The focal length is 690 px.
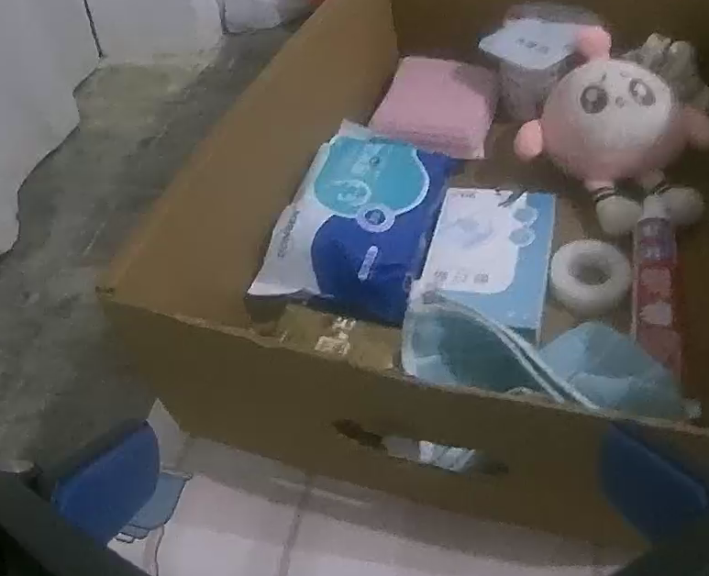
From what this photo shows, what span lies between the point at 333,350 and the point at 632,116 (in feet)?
0.767

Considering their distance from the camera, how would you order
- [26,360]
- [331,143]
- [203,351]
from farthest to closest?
1. [26,360]
2. [331,143]
3. [203,351]

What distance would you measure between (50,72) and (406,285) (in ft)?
3.782

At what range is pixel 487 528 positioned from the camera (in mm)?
301

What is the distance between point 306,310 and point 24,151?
1.050 m

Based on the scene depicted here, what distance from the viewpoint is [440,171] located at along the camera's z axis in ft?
1.344

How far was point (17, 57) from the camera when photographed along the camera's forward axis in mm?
1134

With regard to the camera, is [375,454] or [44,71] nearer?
[375,454]

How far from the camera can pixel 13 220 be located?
1.071 metres

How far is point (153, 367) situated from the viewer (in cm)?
30.9

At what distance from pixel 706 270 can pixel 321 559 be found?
0.268m

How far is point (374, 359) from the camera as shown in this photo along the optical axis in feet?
1.104

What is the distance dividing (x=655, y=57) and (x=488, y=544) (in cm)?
35.5

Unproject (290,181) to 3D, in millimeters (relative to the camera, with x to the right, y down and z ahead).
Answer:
(-39, -65, 414)

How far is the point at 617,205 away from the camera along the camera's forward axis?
398mm

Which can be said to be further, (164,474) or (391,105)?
(391,105)

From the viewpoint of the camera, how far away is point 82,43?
1390mm

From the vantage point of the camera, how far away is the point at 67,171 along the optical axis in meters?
1.208

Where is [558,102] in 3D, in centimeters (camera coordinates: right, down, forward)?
(13.2, -12.0, 41.9)

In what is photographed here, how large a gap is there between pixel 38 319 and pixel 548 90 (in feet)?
2.700

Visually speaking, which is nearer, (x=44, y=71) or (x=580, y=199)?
(x=580, y=199)

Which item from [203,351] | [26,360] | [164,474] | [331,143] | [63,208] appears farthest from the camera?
[63,208]

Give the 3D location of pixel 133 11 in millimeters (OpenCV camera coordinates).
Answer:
(-501, -615, 1393)
